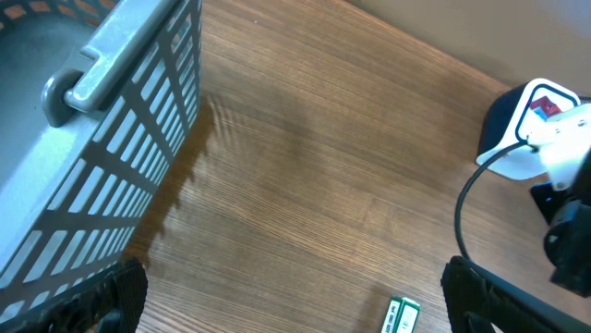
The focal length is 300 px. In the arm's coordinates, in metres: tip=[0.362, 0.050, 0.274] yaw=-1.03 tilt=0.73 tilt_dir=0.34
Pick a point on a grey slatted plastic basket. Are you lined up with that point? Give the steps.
Grey slatted plastic basket: pixel (107, 77)
Going straight down, the gripper lands at: (252, 251)
Offset right in the picture ~ -0.068 m
Offset up in the picture ~ 0.066 m
Picture right, in the arm's axes = (cos(yaw), sin(yaw)) = (cos(-1.03), sin(-1.03)) = (0.515, -0.857)
Picture up, in the arm's axes = (-sin(yaw), cos(yaw)) = (0.857, 0.515)
Move = offset right * picture right + offset up * picture up = -0.068 * (0.515, -0.857) + 0.066 * (0.857, 0.515) = (0.022, 0.092) m
Goal = tip + move = (0.362, 0.050) + (0.022, 0.092) = (0.384, 0.142) m
Distance to move = sqrt(0.022**2 + 0.092**2) = 0.095 m
Lined up (within 0.02 m)? 0.095 >= 0.02, so no
